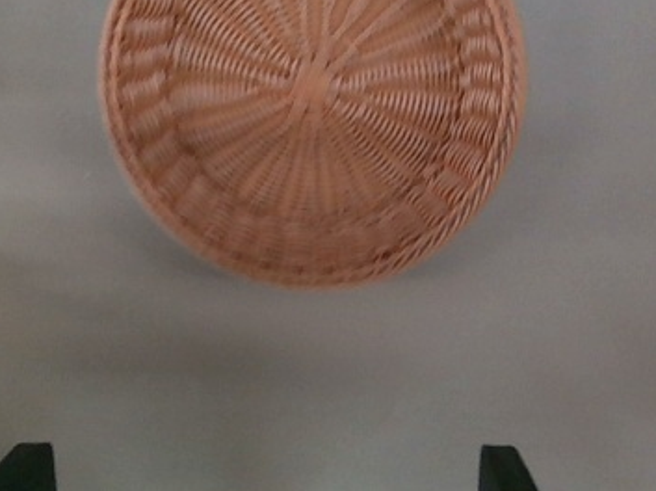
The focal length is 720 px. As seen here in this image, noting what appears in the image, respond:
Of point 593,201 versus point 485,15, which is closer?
point 485,15

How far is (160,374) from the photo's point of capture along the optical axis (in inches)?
25.14

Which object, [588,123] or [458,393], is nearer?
[588,123]

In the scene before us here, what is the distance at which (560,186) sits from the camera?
1.877 feet

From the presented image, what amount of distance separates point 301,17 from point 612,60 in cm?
23.5

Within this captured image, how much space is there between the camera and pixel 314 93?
0.538 meters

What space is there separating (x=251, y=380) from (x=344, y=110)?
0.831ft

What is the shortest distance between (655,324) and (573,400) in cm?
9.7

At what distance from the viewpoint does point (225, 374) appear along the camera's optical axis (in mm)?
637

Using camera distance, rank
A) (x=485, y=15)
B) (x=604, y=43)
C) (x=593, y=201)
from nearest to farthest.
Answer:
1. (x=485, y=15)
2. (x=604, y=43)
3. (x=593, y=201)

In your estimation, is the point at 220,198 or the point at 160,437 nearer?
the point at 220,198

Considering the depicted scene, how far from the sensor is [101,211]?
1.923ft

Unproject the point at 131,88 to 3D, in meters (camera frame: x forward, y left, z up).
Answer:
(0.509, 0.140, 0.112)

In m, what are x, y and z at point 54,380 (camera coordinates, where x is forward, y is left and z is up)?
(0.643, 0.243, -0.120)

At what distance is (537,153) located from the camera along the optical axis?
0.563m

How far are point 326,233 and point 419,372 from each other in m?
0.160

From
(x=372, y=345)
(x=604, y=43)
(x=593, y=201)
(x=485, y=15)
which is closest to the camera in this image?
(x=485, y=15)

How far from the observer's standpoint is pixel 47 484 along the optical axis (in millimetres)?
147

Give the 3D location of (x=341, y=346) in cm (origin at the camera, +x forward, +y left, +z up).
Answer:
(62.6, -1.1, -8.7)

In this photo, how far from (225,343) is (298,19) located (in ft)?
0.913

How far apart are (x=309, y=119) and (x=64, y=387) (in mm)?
329

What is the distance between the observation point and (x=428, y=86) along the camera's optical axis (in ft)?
1.743

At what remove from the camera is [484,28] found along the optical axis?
48.6cm
